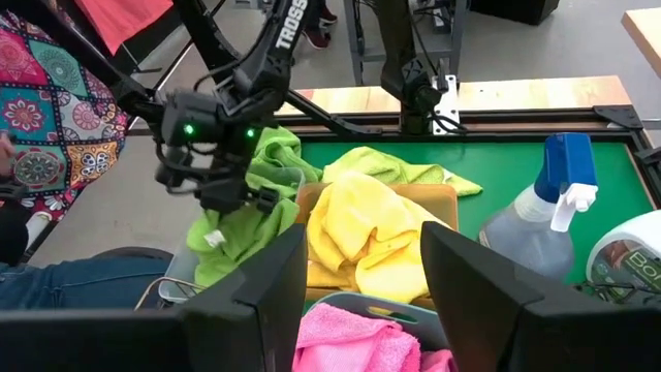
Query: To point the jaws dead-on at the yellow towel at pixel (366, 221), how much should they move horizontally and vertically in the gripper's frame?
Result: right: 4.0cm / down: 15.4cm
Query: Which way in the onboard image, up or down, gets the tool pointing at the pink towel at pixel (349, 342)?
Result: down
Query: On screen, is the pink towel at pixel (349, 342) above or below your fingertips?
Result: below
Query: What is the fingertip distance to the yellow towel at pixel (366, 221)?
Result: 36.4cm
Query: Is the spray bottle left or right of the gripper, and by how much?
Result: right: 21.1cm
